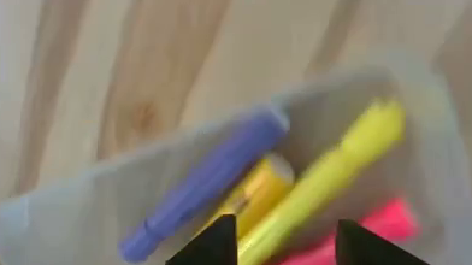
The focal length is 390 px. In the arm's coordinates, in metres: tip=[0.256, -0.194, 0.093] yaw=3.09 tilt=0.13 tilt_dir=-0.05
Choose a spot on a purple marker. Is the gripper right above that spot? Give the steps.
Purple marker: at (255, 137)
Where the gripper would land: (299, 144)
Error right in the image ≈ -0.021 m
Error up in the image ≈ 0.004 m
Image right, in the arm's axes = (cos(yaw), sin(yaw)) = (cos(3.09), sin(3.09)) = (-0.999, 0.052)
Image up, in the arm's axes = (-sin(yaw), cos(yaw)) = (-0.052, -0.999)
Move = error right × image right + error up × image up = -0.021 × (-0.999, 0.052) + 0.004 × (-0.052, -0.999) = (0.021, -0.005) m
New position = tip + move = (0.256, -0.194) + (0.021, -0.005) = (0.277, -0.199) m
Length of the move = √(0.021² + (-0.005)²) = 0.022 m
Lined up (within 0.02 m)? 0.022 ≥ 0.02, so no
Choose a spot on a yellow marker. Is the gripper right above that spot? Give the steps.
Yellow marker: at (266, 183)
Where the gripper would land: (299, 144)
Error right in the image ≈ -0.014 m
Error up in the image ≈ -0.016 m
Image right, in the arm's axes = (cos(yaw), sin(yaw)) = (cos(3.09), sin(3.09)) = (-0.999, 0.052)
Image up, in the arm's axes = (-sin(yaw), cos(yaw)) = (-0.052, -0.999)
Move = error right × image right + error up × image up = -0.014 × (-0.999, 0.052) + (-0.016) × (-0.052, -0.999) = (0.015, 0.015) m
New position = tip + move = (0.256, -0.194) + (0.015, 0.015) = (0.271, -0.179) m
Length of the move = √(0.015² + 0.015²) = 0.021 m
Lined up (within 0.02 m)? 0.021 ≥ 0.02, so no
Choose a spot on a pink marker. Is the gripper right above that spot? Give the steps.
Pink marker: at (389, 222)
Where the gripper would land: (299, 144)
Error right in the image ≈ 0.044 m
Error up in the image ≈ -0.032 m
Image right, in the arm's axes = (cos(yaw), sin(yaw)) = (cos(3.09), sin(3.09)) = (-0.999, 0.052)
Image up, in the arm's axes = (-sin(yaw), cos(yaw)) = (-0.052, -0.999)
Move = error right × image right + error up × image up = 0.044 × (-0.999, 0.052) + (-0.032) × (-0.052, -0.999) = (-0.042, 0.034) m
New position = tip + move = (0.256, -0.194) + (-0.042, 0.034) = (0.214, -0.160) m
Length of the move = √((-0.042)² + 0.034²) = 0.054 m
Lined up (within 0.02 m)? 0.054 ≥ 0.02, so no
